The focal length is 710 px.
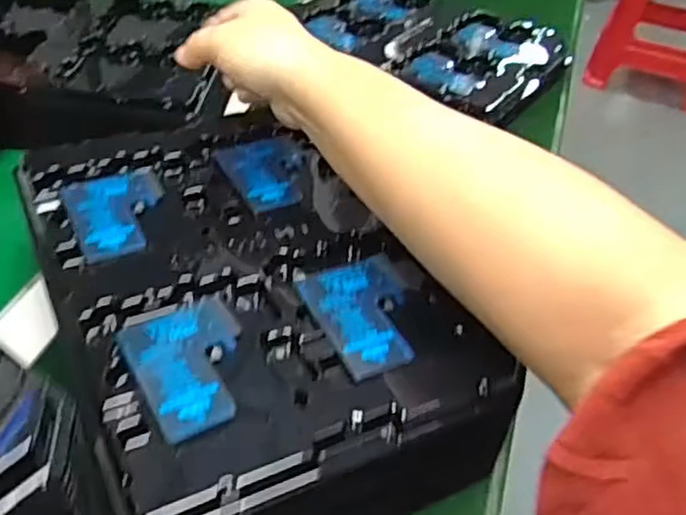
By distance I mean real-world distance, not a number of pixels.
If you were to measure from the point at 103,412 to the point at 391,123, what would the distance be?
19.5cm

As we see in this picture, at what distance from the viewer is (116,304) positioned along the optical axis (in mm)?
369

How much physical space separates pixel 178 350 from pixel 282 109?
0.16 m

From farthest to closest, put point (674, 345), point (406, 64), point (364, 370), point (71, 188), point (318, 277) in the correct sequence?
point (406, 64) → point (71, 188) → point (318, 277) → point (364, 370) → point (674, 345)

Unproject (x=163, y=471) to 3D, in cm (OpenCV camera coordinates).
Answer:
(-7.9, 9.4, 30.7)

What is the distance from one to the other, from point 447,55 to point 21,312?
51.0 centimetres

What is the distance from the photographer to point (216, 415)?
1.083 ft

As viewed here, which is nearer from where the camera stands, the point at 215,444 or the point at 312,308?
the point at 215,444

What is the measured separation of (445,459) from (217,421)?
19.6cm

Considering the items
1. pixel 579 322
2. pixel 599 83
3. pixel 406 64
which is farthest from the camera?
pixel 599 83

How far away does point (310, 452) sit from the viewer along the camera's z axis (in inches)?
12.42

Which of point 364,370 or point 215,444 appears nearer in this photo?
point 215,444

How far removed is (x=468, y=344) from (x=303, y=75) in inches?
6.62

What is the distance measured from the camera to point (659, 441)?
246mm

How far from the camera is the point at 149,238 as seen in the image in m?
0.42

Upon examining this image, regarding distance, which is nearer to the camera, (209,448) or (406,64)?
(209,448)

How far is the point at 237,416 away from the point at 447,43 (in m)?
0.57

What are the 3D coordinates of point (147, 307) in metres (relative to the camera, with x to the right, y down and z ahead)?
(-0.105, 0.027, 0.376)

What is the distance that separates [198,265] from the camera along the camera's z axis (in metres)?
0.40

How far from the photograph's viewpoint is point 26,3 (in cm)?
71.8

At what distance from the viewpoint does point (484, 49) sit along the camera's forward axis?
77.7 cm

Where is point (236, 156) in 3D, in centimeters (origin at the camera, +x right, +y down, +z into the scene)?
(-7.4, -7.0, 48.9)

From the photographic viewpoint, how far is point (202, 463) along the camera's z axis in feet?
1.02
